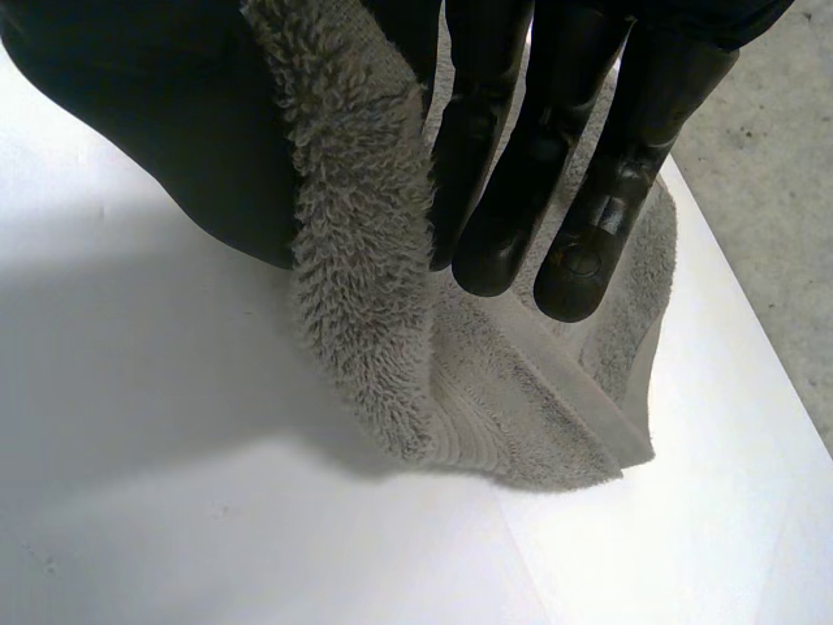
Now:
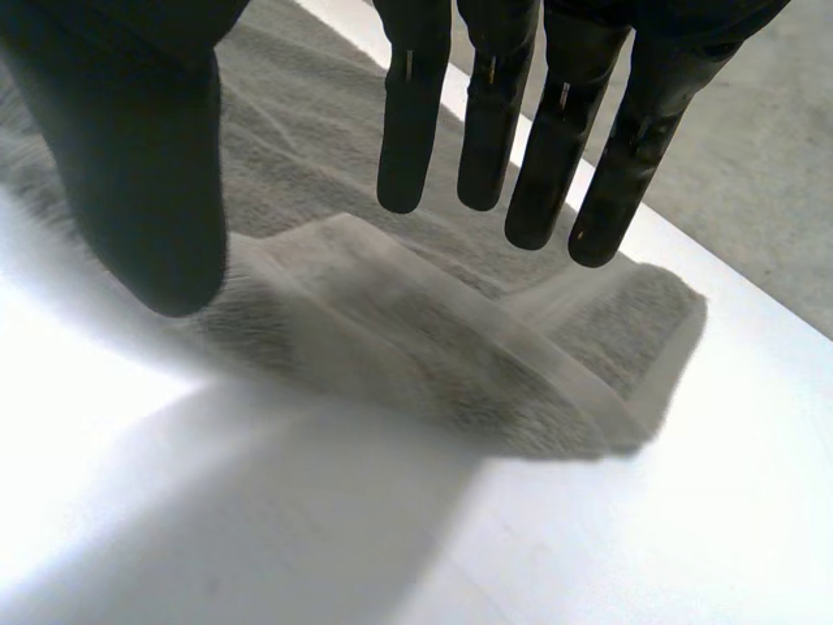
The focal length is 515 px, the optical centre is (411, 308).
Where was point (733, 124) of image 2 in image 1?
[813, 159]
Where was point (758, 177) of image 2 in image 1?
[808, 218]
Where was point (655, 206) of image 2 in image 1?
[704, 207]
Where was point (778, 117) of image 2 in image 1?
out of view
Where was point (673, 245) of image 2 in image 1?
[703, 247]
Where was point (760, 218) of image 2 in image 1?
[791, 256]
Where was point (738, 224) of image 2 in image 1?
[768, 254]
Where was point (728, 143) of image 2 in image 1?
[799, 176]
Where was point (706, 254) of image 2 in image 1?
[726, 268]
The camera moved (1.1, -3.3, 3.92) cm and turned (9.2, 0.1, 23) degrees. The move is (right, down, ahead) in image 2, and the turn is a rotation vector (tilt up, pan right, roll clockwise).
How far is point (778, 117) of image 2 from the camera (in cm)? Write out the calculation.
Match in image 1: out of view, so can't triangulate
Depth by eye: about 50.9 cm
